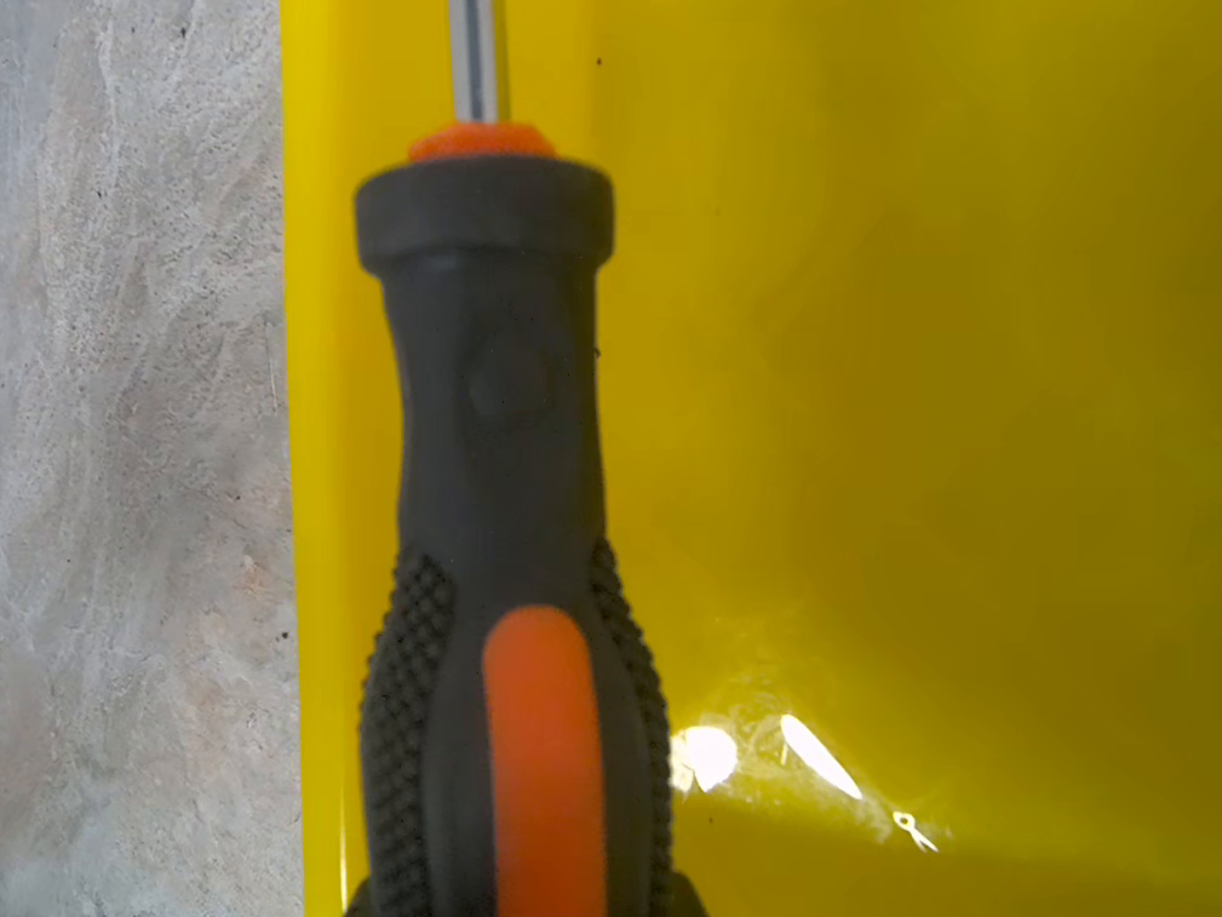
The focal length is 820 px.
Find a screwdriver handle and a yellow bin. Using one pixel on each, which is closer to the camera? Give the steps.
Screwdriver handle: at (512, 694), depth ≈ 6.6 cm
Yellow bin: at (1134, 53), depth ≈ 11.6 cm
Depths: 6.6 < 11.6
Closer: screwdriver handle
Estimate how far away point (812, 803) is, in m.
0.147
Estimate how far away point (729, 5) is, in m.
0.145
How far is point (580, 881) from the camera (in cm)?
6.5
